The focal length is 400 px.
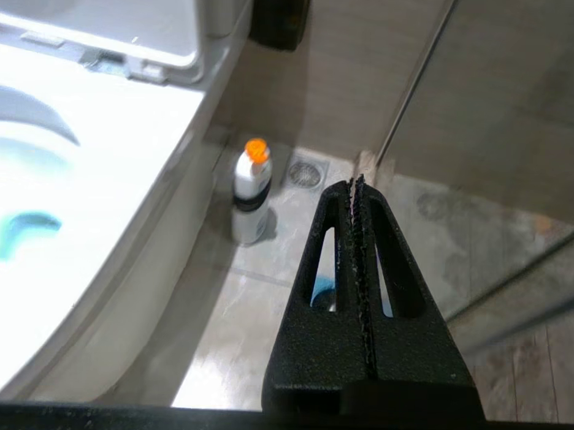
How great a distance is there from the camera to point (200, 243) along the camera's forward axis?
828mm

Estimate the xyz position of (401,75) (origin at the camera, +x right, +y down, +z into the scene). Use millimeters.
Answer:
(226, -275, 763)

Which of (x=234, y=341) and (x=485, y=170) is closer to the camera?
(x=234, y=341)

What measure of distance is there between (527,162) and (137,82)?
2.619 feet

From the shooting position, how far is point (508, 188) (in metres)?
0.91

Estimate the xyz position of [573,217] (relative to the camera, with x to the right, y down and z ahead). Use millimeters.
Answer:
(720, 7, 940)

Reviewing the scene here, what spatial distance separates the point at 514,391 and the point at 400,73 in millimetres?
653

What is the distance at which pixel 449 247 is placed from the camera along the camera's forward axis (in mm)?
874

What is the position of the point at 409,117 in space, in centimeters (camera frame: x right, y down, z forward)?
(25.4, -20.2, 80.4)

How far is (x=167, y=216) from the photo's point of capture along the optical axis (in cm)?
63.1

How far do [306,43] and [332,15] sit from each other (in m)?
0.08

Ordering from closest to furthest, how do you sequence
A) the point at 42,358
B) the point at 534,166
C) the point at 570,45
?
1. the point at 42,358
2. the point at 570,45
3. the point at 534,166

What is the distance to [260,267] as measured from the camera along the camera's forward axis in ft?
2.68

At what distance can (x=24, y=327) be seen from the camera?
0.33 meters

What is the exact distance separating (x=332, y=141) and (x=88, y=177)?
652 mm

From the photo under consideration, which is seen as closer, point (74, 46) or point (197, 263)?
point (74, 46)

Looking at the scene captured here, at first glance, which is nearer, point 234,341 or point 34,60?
point 34,60

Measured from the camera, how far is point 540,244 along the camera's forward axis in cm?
91.1

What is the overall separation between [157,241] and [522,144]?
2.448 feet

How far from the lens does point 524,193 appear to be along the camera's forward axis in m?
0.91

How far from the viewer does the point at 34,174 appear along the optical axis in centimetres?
52.8

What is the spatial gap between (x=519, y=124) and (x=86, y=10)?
2.496ft

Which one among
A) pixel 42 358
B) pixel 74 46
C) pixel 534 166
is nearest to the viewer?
pixel 42 358
